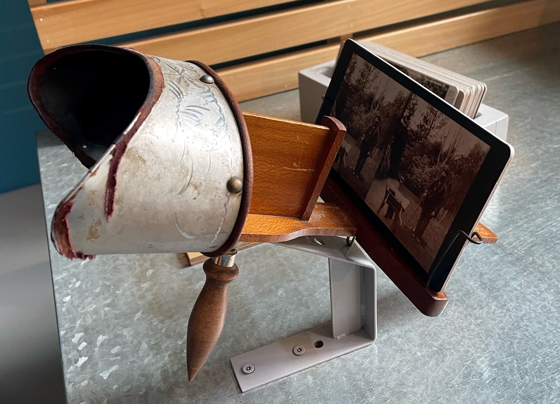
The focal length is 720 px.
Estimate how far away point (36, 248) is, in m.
0.81
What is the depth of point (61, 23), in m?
0.75
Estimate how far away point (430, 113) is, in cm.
45.4
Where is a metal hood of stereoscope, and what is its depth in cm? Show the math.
Location: (146, 152)
Opposite edges: (58, 50), (228, 249)
Size in the image = √((228 - 58)² + (249 - 50)²) = 262 px
Real size ≈ 14.5 cm
Distance = focal length · real size / size in the image = 720 · 14.5 / 262 = 39.8 cm
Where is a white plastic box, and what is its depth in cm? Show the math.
Location: (321, 82)
Opposite edges: (299, 87), (506, 122)
Size in the image = √((506 - 299)² + (122 - 87)²) = 210 px
Real size ≈ 22.5 cm
Distance = focal length · real size / size in the image = 720 · 22.5 / 210 = 77.1 cm
